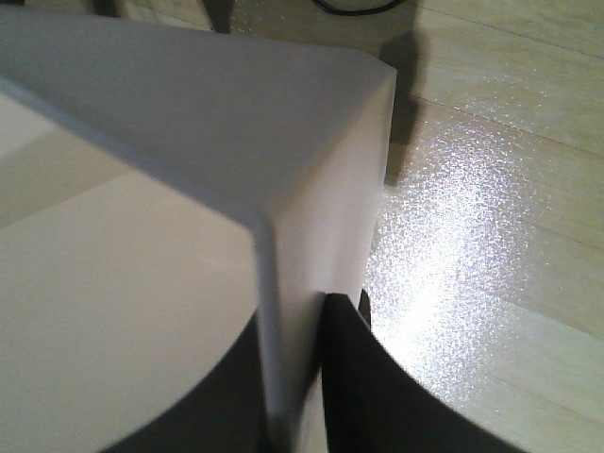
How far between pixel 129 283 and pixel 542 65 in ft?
2.08

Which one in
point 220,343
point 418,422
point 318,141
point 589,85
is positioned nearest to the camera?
point 418,422

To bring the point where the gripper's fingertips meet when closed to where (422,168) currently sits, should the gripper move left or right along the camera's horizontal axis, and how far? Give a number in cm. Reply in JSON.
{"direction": "right", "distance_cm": 18.6}

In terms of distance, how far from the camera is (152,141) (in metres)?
0.08

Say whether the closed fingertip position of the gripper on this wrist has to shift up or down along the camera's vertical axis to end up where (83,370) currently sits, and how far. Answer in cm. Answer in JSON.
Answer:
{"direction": "down", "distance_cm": 5.7}

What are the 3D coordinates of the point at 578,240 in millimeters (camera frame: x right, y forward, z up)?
(400, 688, -41)

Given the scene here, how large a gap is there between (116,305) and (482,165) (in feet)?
1.90

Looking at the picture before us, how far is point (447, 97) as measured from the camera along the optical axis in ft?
2.33

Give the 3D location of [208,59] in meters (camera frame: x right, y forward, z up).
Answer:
(-0.027, 0.134, 0.044)

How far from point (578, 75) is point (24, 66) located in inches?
29.07

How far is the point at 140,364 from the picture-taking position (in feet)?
0.89

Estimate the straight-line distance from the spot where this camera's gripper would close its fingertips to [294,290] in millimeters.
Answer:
35

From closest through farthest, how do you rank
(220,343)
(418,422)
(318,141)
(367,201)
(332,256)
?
(418,422), (318,141), (332,256), (367,201), (220,343)

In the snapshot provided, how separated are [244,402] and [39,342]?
0.23 m

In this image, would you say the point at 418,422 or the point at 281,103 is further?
the point at 281,103

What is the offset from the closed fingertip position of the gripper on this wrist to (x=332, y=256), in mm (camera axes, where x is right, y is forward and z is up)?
(9, 17, 17)

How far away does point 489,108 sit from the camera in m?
0.70

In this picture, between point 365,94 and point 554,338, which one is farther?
point 554,338

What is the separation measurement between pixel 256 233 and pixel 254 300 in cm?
26.7

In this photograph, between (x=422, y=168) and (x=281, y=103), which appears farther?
(x=422, y=168)

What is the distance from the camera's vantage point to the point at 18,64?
0.10 meters

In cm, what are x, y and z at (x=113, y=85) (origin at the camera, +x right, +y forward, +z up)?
(-4.1, 10.1, 2.7)

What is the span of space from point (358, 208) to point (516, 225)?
0.61 meters

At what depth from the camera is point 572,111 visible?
67.2 centimetres

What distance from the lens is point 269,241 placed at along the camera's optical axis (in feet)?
0.23

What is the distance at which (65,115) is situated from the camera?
0.08 meters

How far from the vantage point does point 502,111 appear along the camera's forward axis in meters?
0.69
